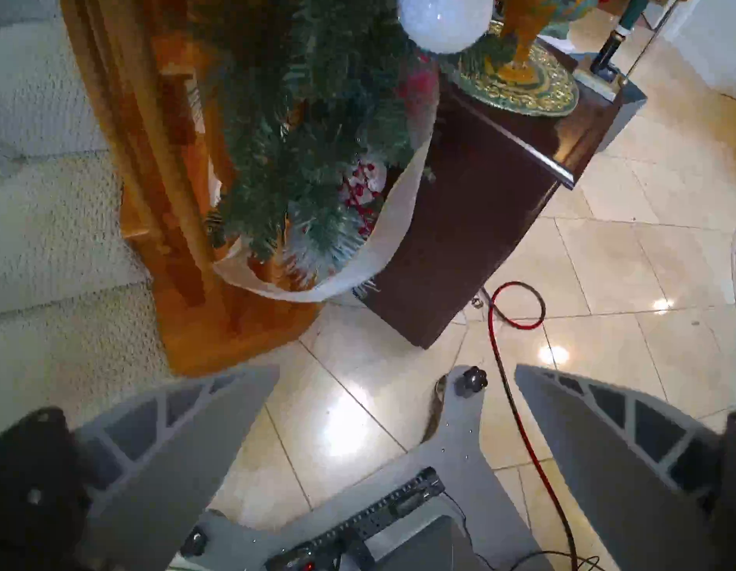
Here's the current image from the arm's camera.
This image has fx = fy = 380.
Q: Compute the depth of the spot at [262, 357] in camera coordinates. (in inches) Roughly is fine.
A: Roughly 38 inches.
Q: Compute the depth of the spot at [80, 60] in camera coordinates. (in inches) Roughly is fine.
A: Roughly 12 inches.
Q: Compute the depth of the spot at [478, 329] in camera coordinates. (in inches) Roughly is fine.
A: Roughly 43 inches.
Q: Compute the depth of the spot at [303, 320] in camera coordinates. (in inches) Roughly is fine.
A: Roughly 34 inches.
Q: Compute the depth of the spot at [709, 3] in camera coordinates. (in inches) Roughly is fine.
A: Roughly 87 inches.
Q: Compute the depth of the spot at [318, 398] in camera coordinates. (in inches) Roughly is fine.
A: Roughly 37 inches.
